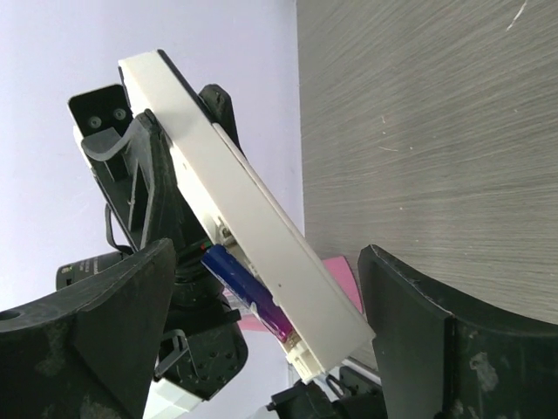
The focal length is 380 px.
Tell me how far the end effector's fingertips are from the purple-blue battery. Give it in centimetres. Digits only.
2.0

